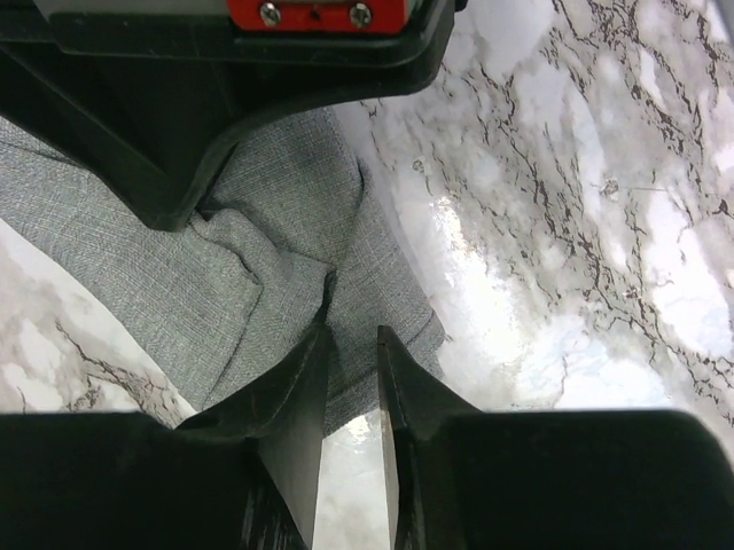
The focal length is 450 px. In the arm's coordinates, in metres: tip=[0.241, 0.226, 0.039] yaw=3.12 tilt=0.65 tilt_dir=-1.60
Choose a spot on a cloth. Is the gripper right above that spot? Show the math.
Cloth: pixel (218, 297)
Where the gripper would land: (352, 334)
Gap right in the picture ~ -0.045 m
Gap up in the picture ~ 0.012 m
Picture right, in the arm's axes = (cos(yaw), sin(yaw)) = (cos(3.12), sin(3.12)) = (-1.000, 0.022)
Picture up, in the arm's axes = (-sin(yaw), cos(yaw)) = (-0.022, -1.000)
Move = gap right * picture right + gap up * picture up = -0.045 * (-1.000, 0.022) + 0.012 * (-0.022, -1.000) = (0.045, -0.013) m
Target = tip + move = (0.241, 0.226) + (0.045, -0.013) = (0.286, 0.213) m
Distance to move = sqrt(0.045**2 + (-0.013)**2) = 0.047 m
Lined up (within 0.02 m)? 0.047 >= 0.02, so no
